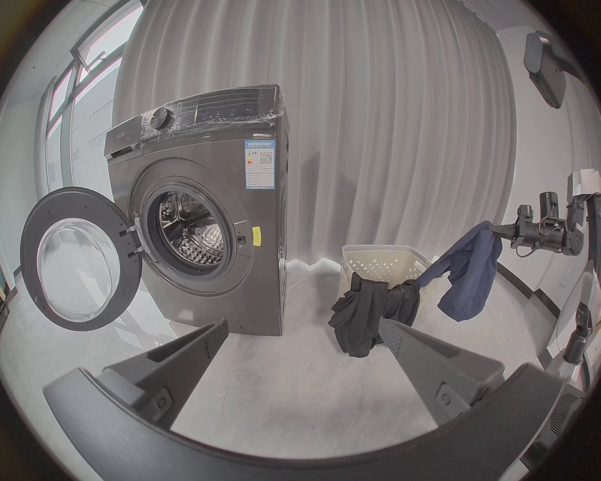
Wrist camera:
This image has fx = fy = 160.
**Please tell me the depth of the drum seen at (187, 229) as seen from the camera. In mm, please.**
around 738 millimetres

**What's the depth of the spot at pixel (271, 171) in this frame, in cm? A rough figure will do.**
around 35 centimetres

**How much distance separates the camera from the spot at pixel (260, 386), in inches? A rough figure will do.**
around 18 inches

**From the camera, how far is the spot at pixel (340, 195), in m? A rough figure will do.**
around 0.99 metres

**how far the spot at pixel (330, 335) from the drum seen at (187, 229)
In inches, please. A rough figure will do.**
around 35 inches

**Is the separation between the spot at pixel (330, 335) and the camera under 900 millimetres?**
yes

